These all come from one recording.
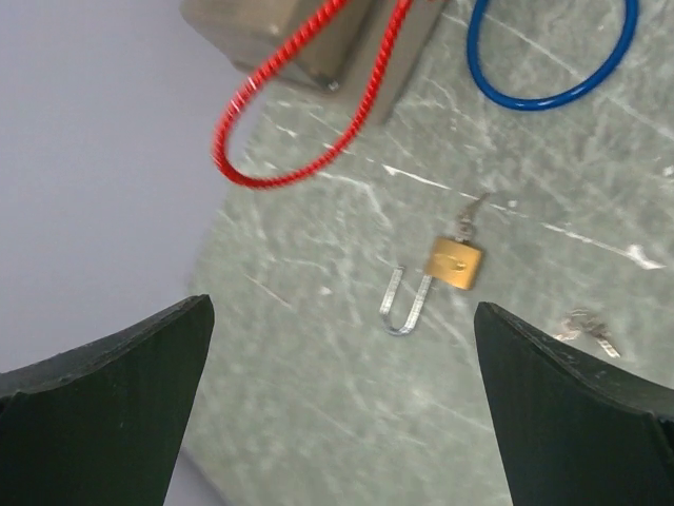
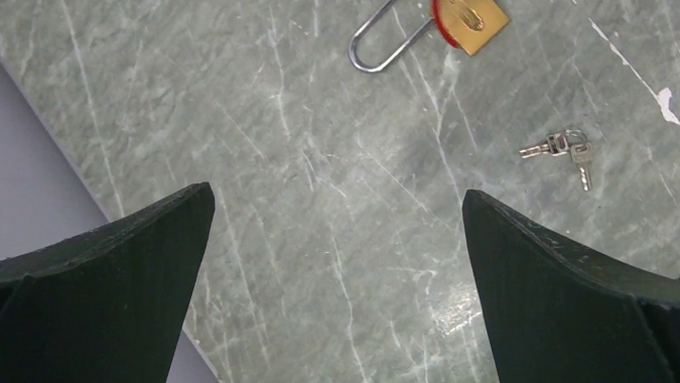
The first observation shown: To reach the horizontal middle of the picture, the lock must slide left.
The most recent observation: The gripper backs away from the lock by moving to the left.
